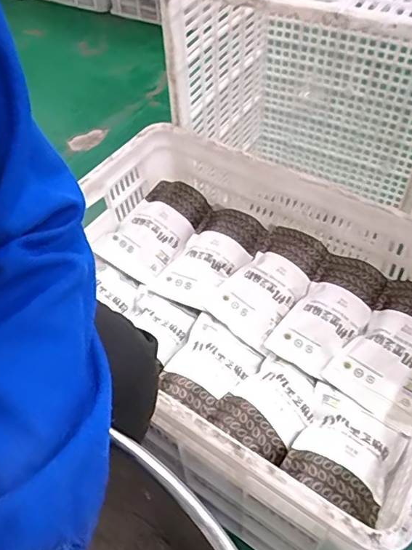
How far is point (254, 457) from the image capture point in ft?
1.645

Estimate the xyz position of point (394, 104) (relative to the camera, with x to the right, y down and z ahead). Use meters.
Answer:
(0.414, -0.375, 1.068)

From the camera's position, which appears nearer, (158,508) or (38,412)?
(38,412)

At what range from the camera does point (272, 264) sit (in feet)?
2.639

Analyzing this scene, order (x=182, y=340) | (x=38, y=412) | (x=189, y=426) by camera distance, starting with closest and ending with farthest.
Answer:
(x=38, y=412) → (x=189, y=426) → (x=182, y=340)

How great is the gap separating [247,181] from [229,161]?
4.7 centimetres

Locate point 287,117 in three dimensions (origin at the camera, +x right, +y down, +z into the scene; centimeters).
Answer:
(19.7, -38.1, 117.9)

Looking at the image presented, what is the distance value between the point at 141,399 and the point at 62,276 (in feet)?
0.556

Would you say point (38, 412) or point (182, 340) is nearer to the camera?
point (38, 412)

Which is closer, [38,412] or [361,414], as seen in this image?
[38,412]

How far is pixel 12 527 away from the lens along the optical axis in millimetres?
249

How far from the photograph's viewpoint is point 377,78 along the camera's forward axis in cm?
104.1

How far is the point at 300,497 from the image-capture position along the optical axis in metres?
0.474

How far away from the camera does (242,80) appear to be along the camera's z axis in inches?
41.04

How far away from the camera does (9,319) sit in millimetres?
295

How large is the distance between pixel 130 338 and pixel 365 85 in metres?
0.893

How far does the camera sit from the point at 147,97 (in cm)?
176.8

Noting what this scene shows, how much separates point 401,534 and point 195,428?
0.697 feet

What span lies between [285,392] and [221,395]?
8.7cm

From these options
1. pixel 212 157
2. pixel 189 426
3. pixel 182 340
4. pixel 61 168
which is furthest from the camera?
pixel 212 157

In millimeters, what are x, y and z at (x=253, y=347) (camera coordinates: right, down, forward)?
(71, 108, 743)

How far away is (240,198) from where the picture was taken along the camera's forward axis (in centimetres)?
88.3

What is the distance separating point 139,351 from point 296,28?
2.782ft
